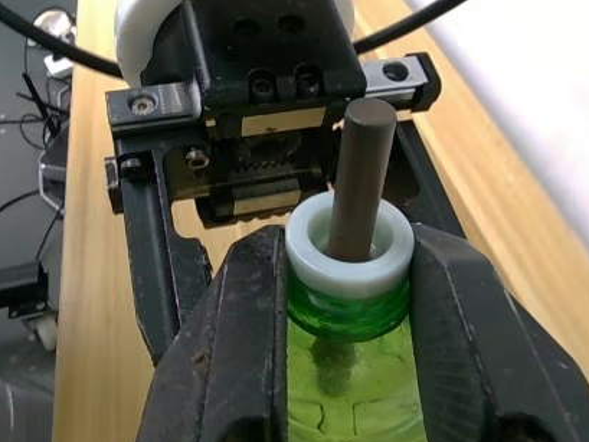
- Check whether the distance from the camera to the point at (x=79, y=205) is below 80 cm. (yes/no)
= yes
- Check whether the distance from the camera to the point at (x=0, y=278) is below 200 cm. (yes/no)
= yes
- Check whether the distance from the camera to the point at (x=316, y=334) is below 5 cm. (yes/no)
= no
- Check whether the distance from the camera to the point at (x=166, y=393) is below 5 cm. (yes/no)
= no
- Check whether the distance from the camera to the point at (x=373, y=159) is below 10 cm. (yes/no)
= yes
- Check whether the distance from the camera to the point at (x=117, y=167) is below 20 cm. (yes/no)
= yes
